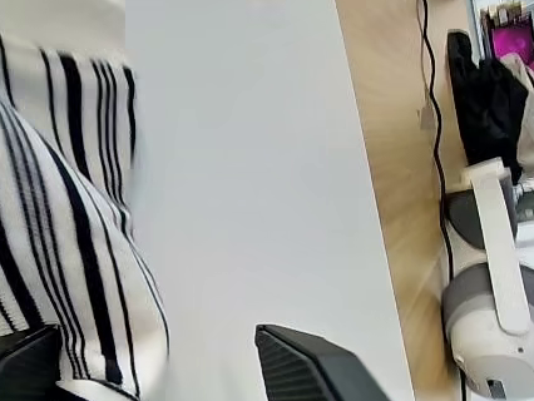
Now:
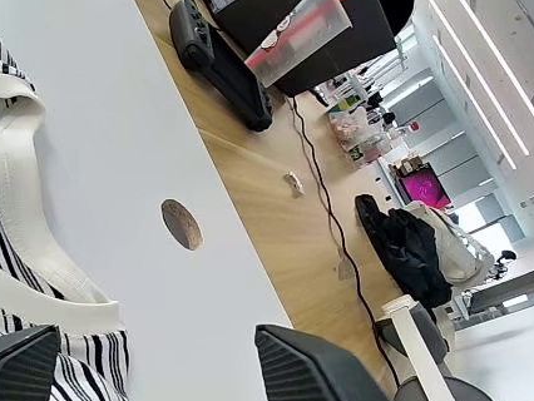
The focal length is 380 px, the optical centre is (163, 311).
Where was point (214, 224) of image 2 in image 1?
out of view
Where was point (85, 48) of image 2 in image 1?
out of view
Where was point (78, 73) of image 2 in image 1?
out of view
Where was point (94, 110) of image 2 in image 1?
out of view
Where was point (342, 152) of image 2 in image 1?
out of view
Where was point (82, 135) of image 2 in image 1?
out of view
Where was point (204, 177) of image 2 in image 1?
out of view
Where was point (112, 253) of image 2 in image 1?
out of view
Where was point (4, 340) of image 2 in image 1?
on the gripper
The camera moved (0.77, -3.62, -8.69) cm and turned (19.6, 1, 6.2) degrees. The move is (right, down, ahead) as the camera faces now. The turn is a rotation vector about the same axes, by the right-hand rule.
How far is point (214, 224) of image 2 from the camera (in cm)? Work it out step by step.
In image 1: out of view, so can't triangulate
Estimated depth ~ 36.4 cm
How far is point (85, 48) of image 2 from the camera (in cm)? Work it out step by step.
In image 1: out of view, so can't triangulate
Estimated depth ~ 32.4 cm
